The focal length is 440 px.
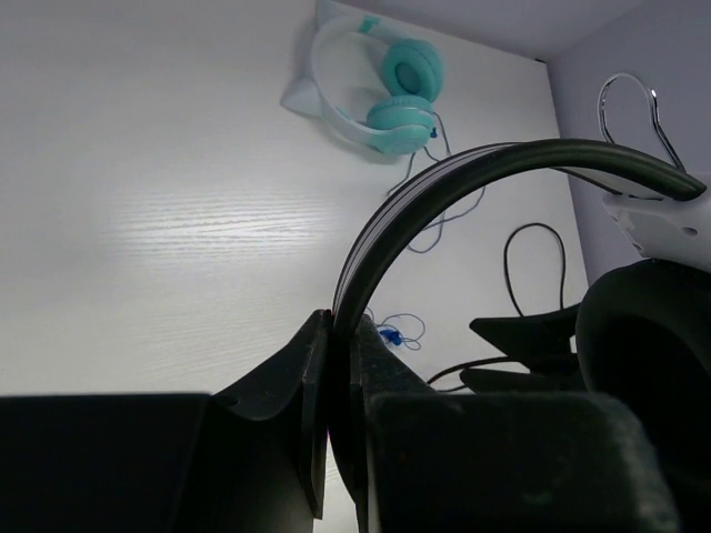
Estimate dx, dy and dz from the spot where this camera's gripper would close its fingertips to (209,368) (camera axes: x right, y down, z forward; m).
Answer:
(-0.141, 0.078, 0.277)

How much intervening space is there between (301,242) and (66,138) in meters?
0.244

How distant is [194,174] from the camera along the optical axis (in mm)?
444

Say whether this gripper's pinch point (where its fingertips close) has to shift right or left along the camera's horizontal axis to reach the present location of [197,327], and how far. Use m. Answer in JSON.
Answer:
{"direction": "left", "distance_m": 0.153}

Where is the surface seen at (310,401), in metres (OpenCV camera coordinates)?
(-0.009, 0.024, 0.081)

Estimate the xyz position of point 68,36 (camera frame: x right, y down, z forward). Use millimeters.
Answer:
(-268, -219, 397)

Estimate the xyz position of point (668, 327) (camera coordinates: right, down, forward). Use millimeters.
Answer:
(103, 18, 144)

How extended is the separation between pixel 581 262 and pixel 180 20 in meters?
0.760

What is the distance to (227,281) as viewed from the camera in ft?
1.470

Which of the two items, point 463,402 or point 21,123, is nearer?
point 463,402

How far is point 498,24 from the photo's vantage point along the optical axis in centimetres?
70.9

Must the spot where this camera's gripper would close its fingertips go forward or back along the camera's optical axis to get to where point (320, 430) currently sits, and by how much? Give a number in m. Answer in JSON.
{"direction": "back", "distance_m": 0.053}

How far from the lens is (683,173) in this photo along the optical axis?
121 millimetres

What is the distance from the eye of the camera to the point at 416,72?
56.4 centimetres

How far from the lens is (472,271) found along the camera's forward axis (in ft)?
2.148

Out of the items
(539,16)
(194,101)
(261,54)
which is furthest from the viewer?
(539,16)

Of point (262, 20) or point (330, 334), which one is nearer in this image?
point (330, 334)

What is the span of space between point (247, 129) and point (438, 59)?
0.884 ft

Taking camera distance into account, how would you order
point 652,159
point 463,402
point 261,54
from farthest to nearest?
point 261,54 → point 652,159 → point 463,402

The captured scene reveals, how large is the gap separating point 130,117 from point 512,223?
57.2cm

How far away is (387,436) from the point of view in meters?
0.032

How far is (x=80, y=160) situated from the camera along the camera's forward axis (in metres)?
0.389

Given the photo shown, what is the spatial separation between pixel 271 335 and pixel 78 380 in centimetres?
17.8

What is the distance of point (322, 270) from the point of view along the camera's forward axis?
512 mm

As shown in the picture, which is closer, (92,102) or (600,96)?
(92,102)

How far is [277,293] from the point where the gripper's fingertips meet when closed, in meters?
0.338

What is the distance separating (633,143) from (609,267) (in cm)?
22.2
